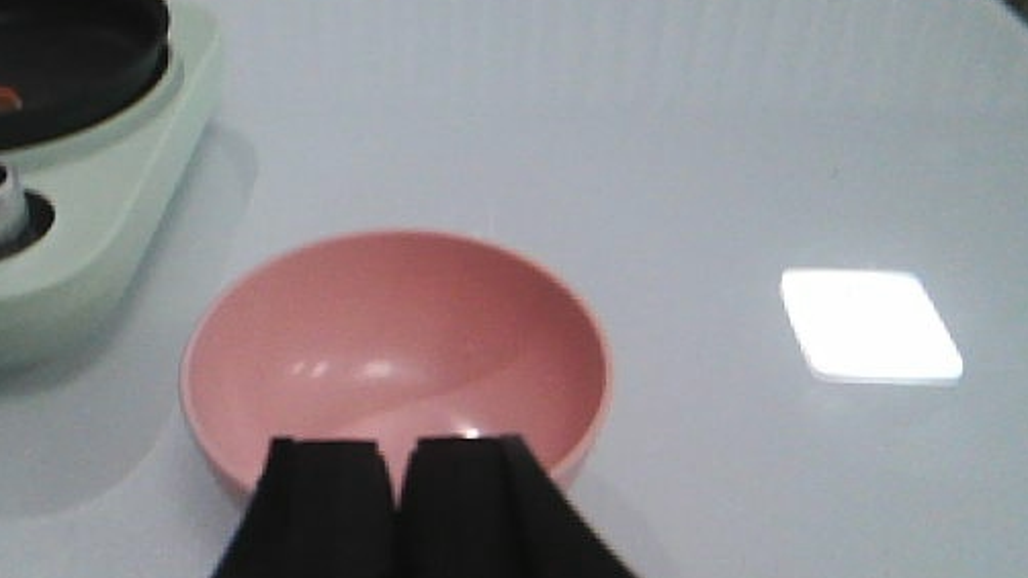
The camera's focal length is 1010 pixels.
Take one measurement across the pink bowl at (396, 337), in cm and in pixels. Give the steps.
Actual size ≈ 13.6 cm
Opposite edges: (182, 366), (608, 355)
Apparent size = sqrt((608 - 182)^2 + (366 - 355)^2) = 426 px
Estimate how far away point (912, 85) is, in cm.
59.1
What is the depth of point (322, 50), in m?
0.65
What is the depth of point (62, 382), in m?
0.40
